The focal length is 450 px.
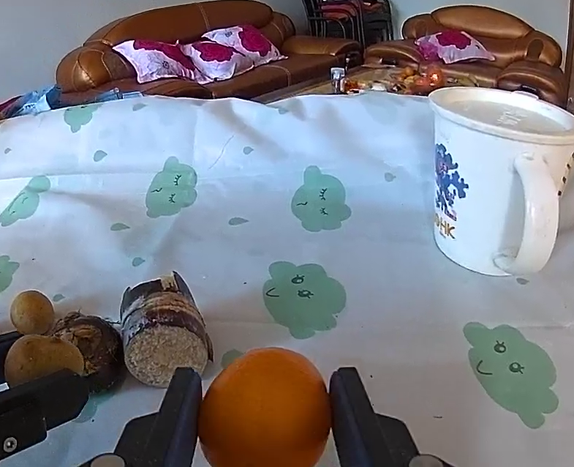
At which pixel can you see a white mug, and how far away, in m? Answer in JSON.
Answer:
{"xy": [499, 192], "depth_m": 0.224}

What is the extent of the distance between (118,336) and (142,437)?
0.120m

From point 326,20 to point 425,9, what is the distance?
943 mm

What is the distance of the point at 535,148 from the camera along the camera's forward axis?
20.3 centimetres

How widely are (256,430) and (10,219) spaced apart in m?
0.345

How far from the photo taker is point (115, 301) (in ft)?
0.792

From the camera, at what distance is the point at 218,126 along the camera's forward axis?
37.1 centimetres

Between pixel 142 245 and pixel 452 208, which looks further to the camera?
pixel 142 245

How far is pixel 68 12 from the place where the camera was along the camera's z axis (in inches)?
92.21

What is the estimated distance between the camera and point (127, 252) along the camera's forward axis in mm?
281

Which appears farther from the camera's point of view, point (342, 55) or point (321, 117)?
point (342, 55)

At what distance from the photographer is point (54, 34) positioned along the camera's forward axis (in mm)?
2320

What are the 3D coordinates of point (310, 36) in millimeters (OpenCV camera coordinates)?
(203, -1595, 3405)

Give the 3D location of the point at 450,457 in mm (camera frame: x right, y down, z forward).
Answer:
(66, 86, 153)

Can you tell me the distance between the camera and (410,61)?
9.898 feet

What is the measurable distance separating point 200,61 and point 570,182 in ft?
8.208

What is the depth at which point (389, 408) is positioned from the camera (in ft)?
0.577

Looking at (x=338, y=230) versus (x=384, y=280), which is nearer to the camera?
(x=384, y=280)
